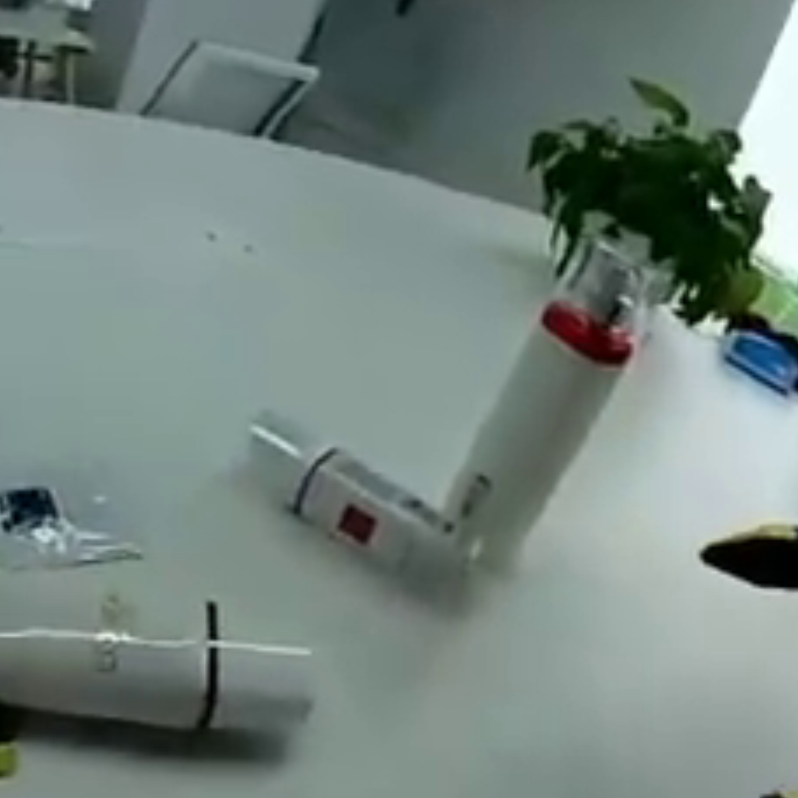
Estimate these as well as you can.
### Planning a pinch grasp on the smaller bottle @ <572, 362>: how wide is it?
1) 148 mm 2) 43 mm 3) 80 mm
2

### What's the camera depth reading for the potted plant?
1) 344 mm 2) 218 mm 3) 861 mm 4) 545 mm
3

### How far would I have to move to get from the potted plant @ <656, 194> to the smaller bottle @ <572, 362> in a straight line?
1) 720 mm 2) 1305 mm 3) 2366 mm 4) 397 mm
1

